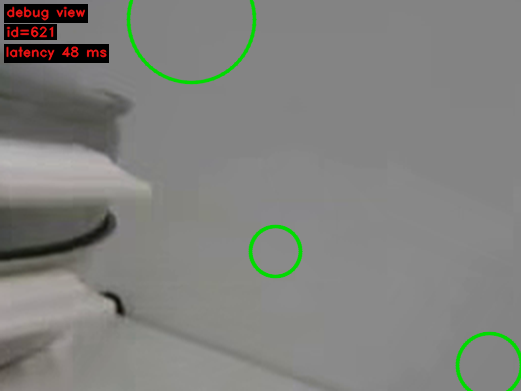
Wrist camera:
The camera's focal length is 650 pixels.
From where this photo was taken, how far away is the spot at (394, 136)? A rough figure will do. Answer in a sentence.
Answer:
As far as I can tell, the spot at (394, 136) is 55 cm from the camera.
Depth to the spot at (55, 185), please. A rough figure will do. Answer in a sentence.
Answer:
Measured from the camera, the spot at (55, 185) is 27 cm away.
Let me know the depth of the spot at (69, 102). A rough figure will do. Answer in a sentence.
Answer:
Looking through the camera, the spot at (69, 102) is about 32 cm away.
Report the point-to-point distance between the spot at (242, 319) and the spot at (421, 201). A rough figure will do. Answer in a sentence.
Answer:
In the real scene, the spot at (242, 319) and the spot at (421, 201) are separated by 21 cm, point to point.
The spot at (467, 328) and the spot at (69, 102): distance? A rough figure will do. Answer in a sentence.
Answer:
The vector from the spot at (467, 328) to the spot at (69, 102) has a length of 37 cm.
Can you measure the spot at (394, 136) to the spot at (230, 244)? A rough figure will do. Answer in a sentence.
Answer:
The direct distance between the spot at (394, 136) and the spot at (230, 244) works out to 19 cm.
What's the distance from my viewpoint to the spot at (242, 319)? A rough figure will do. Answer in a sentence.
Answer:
The estimated depth of the spot at (242, 319) from the camera is 62 cm.
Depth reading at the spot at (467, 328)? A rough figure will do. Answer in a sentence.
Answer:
From where the picture was taken, the spot at (467, 328) is about 53 cm away.
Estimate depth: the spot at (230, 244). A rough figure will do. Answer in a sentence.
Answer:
From the viewpoint of this photo, the spot at (230, 244) is 62 cm away.
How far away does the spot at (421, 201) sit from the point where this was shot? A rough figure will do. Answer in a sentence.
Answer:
The z-distance from the camera to the spot at (421, 201) is 54 cm.
